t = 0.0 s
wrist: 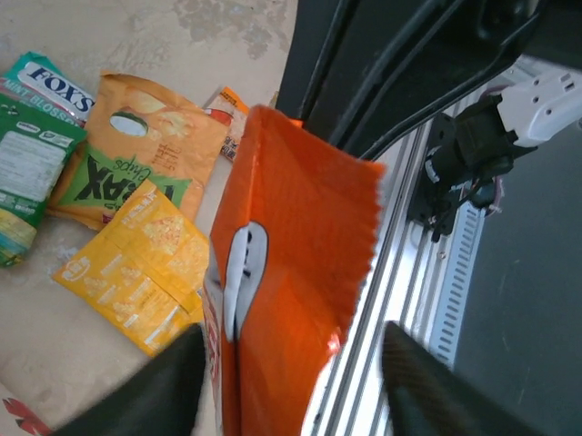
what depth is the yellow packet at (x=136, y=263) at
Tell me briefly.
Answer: Estimated at 36 centimeters.
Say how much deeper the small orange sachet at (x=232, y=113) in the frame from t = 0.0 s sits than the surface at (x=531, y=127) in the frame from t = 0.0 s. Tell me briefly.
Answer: Roughly 9 centimeters farther from the camera.
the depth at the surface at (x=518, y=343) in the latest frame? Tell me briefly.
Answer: Approximately 50 centimeters.
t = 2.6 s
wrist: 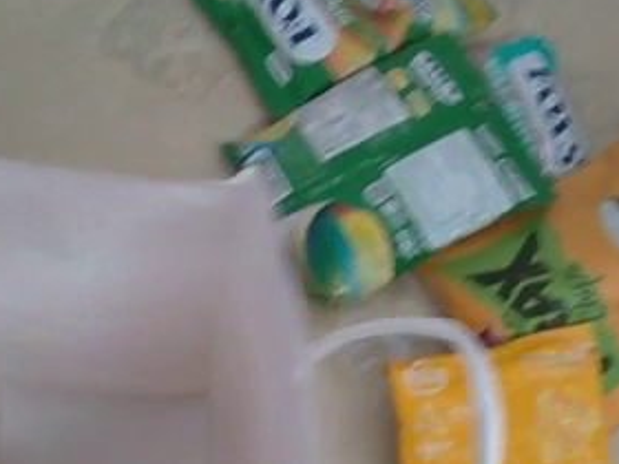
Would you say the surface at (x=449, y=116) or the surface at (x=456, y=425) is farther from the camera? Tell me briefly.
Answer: Probably the surface at (x=449, y=116).
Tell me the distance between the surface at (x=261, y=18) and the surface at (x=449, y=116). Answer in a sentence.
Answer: It's about 14 centimeters.
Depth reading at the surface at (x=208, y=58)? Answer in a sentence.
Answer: That's 58 centimeters.
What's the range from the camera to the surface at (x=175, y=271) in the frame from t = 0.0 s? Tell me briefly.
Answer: Around 38 centimeters.
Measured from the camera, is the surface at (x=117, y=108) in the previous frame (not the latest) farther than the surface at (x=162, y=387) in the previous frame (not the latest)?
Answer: Yes
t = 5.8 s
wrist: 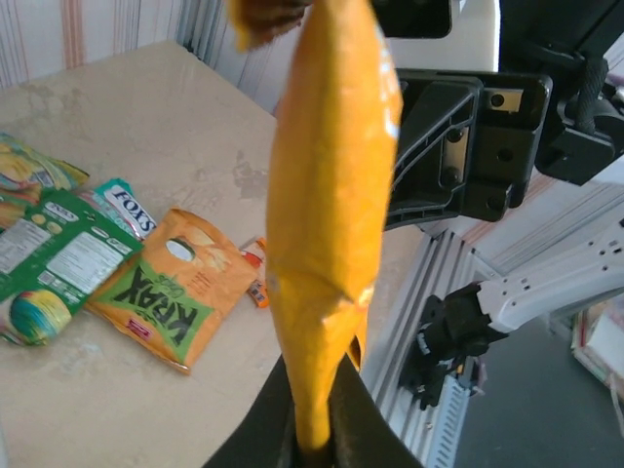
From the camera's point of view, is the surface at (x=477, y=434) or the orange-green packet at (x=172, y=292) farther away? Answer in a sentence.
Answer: It's the surface at (x=477, y=434).
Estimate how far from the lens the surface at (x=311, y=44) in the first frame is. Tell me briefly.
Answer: Estimated at 7 centimeters.
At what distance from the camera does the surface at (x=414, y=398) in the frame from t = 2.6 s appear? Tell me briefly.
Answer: Somewhere near 44 centimeters.
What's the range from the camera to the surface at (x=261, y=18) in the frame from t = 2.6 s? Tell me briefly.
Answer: Estimated at 57 centimeters.
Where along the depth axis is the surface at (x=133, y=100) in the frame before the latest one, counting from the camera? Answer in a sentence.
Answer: It's 56 centimeters away.
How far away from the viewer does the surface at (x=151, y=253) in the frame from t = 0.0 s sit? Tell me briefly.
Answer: Estimated at 37 centimeters.
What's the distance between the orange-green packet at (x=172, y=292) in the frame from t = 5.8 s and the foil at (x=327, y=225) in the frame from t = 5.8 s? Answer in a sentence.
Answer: The distance is about 46 centimeters.
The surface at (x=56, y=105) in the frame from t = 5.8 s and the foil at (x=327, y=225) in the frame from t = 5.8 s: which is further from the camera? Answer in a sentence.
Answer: It would be the surface at (x=56, y=105) in the frame from t = 5.8 s.
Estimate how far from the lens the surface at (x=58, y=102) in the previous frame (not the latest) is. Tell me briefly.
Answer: Roughly 55 centimeters.
